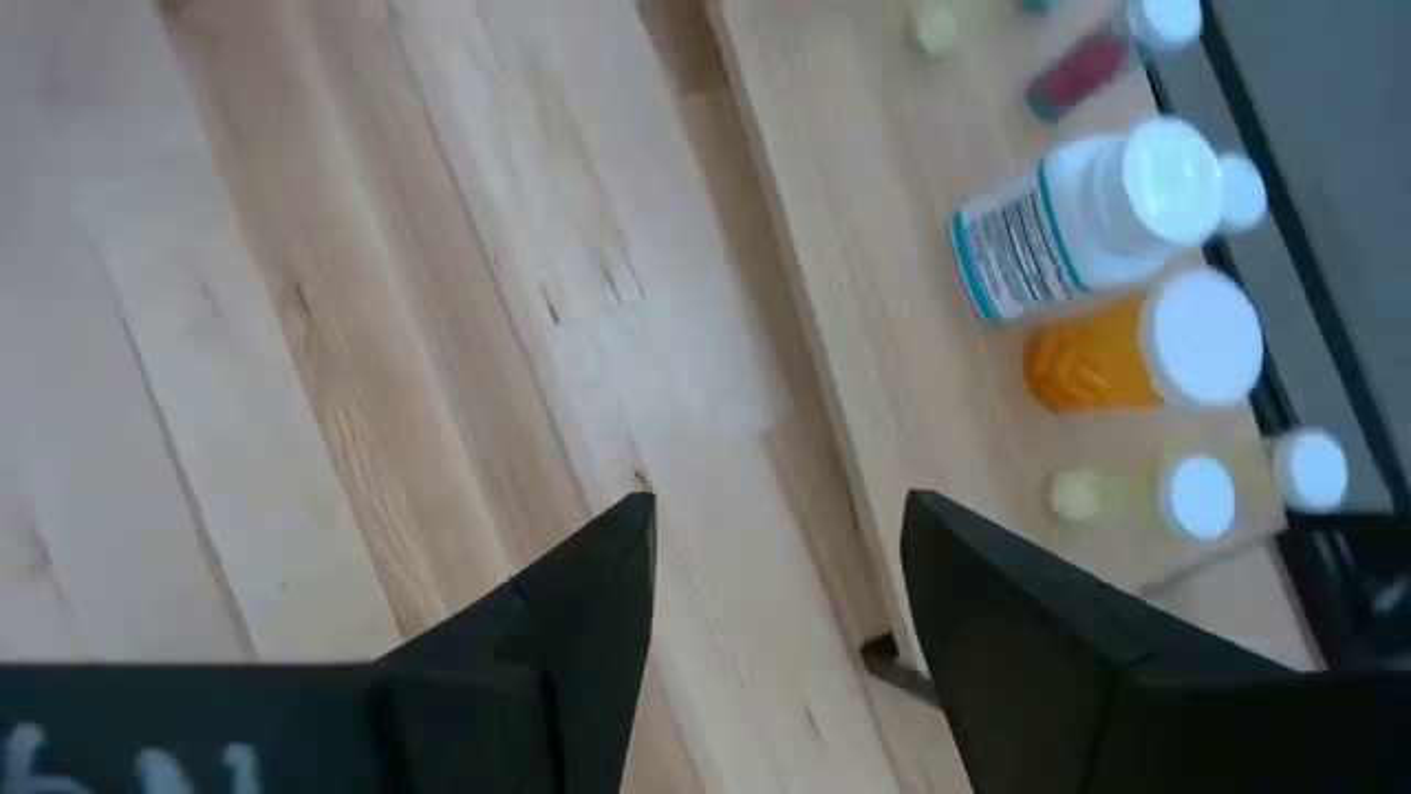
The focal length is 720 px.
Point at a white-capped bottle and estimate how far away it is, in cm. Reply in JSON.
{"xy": [1114, 206], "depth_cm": 21.2}
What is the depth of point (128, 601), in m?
0.24
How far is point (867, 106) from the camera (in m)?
0.28
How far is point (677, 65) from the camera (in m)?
0.31
